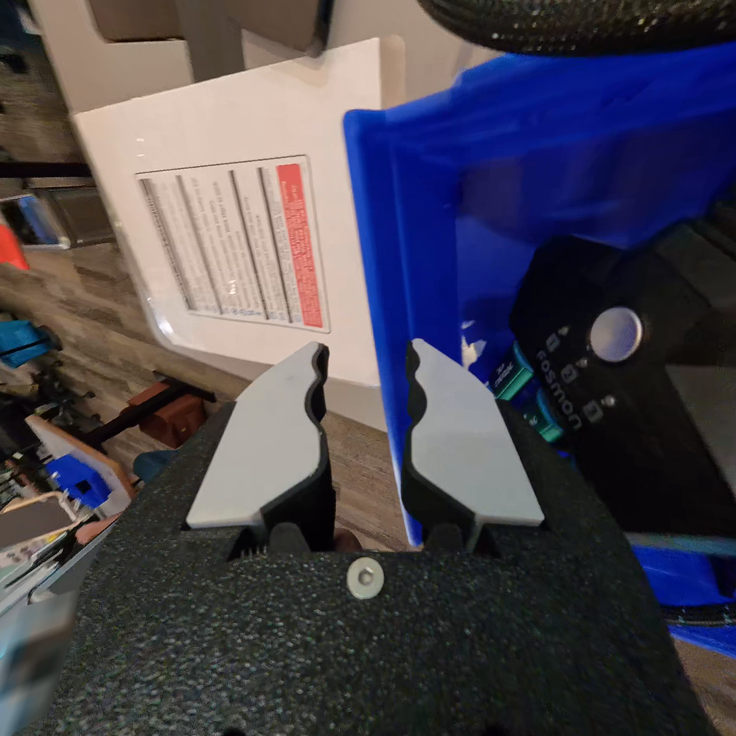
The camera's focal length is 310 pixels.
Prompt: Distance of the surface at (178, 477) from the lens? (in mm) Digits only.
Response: 71

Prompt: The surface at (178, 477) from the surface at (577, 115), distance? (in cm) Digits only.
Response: 17.4

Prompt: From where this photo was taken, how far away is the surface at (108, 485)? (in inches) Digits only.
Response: 66.0

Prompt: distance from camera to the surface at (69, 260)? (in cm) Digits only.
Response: 198.0

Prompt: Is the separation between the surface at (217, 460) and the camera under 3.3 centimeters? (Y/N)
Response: N.

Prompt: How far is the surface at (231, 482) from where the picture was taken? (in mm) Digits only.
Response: 69

